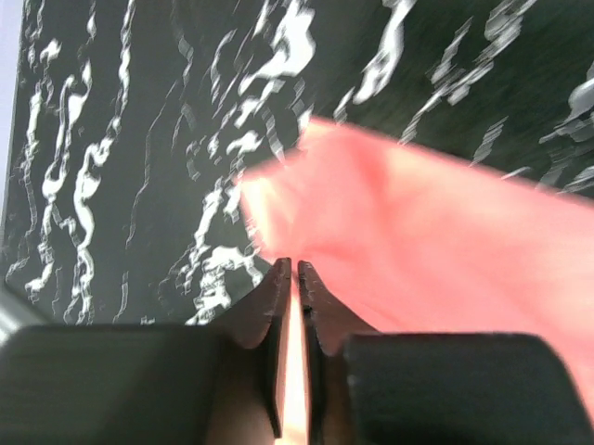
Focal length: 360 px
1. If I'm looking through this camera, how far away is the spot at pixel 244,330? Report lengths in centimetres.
7.8
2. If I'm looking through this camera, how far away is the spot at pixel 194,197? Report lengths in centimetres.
24.9
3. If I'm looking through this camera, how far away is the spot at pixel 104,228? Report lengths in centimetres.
29.0
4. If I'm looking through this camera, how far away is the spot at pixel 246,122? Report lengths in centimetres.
22.3
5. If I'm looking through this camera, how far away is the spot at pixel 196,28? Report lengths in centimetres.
22.7
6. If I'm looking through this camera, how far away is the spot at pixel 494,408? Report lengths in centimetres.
3.1
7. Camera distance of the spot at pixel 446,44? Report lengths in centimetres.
17.3
